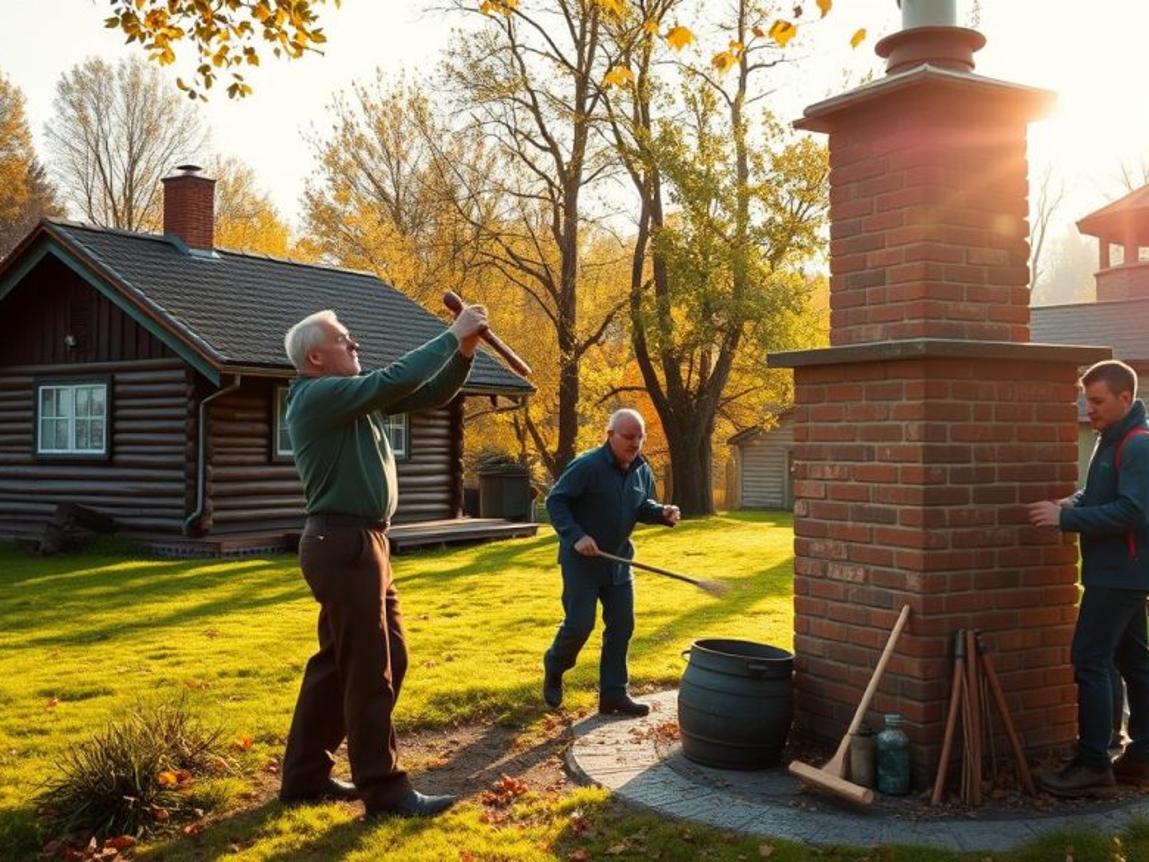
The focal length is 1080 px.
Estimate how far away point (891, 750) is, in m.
4.82
